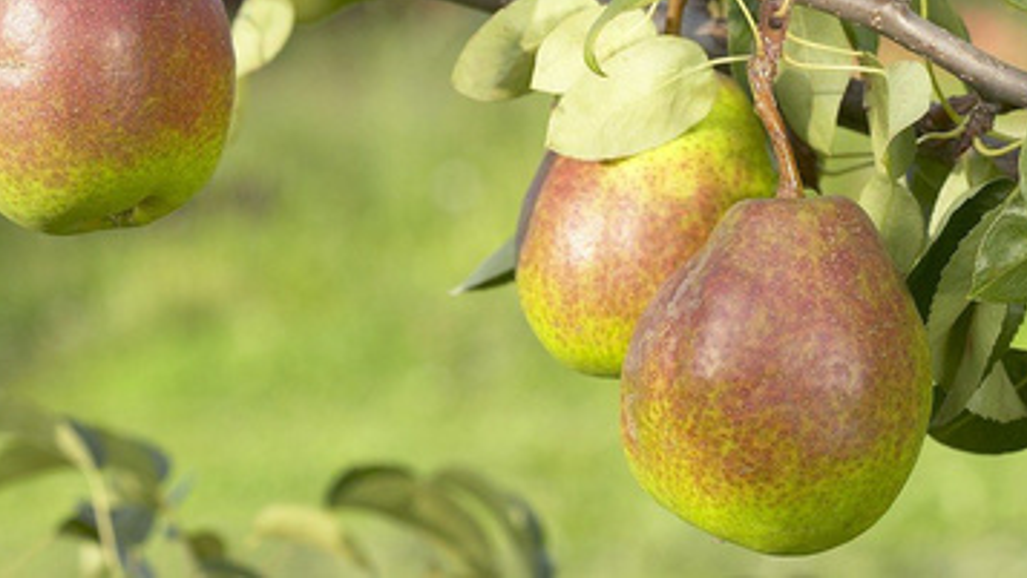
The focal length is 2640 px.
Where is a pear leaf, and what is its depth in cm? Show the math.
Pixel: (634, 102)
Edge pixels: (548, 145), (706, 64)
Size in pixels = sqrt((706 - 548)^2 + (145 - 64)^2) = 178 px
Physical size ≈ 4.3 cm
Distance = focal length * physical size / size in pixels = 2640 * 4.3 / 178 = 63.8 cm
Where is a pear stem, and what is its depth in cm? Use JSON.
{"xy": [769, 99], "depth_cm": 60.2}
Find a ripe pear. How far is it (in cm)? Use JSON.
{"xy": [79, 47], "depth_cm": 58.1}
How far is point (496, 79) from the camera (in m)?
0.680
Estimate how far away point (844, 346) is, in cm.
58.2
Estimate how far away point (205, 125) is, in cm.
60.4
